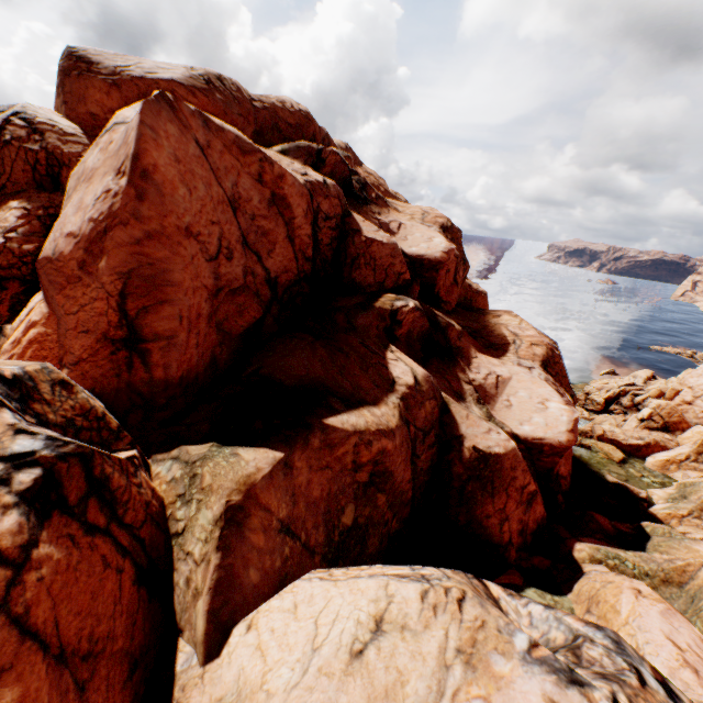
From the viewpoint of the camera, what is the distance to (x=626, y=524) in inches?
929

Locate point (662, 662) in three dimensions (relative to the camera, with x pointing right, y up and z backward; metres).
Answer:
(10.62, -10.62, -11.99)

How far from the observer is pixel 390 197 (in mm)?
46156

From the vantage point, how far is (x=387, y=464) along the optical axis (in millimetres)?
14062

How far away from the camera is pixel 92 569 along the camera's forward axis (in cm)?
609

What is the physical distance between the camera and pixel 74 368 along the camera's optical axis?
1257 centimetres

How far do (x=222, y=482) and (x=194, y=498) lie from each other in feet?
3.30

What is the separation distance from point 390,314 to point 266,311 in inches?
299

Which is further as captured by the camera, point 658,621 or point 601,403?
point 601,403

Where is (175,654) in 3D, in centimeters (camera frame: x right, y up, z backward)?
(-353, -606, -704)

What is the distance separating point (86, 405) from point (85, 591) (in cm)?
492

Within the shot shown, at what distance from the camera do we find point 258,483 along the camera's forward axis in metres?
9.20

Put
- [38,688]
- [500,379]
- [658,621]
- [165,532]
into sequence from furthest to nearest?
[500,379], [658,621], [165,532], [38,688]

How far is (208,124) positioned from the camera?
1639 cm

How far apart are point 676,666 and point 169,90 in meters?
37.7

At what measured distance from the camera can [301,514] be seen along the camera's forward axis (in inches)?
413

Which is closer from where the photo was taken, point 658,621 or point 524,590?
point 658,621

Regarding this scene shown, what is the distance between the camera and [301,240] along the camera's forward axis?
22359 millimetres

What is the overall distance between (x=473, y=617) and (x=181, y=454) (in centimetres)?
832

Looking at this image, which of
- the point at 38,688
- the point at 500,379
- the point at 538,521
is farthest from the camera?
the point at 500,379

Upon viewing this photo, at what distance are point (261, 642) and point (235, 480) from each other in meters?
3.44

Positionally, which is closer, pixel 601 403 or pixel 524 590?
pixel 524 590

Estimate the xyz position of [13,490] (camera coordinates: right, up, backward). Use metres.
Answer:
(-5.33, -2.19, -5.55)
